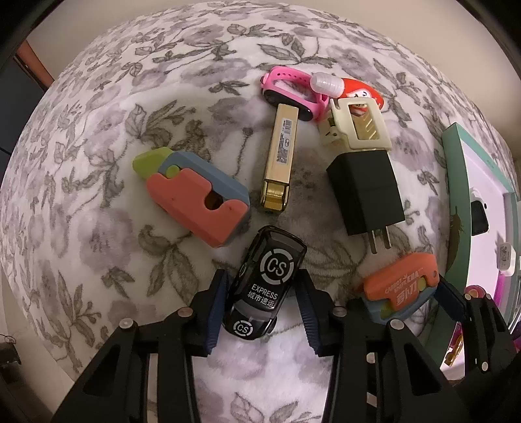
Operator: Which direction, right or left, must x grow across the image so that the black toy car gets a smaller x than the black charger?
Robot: right
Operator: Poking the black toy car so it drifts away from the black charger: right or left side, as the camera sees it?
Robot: right
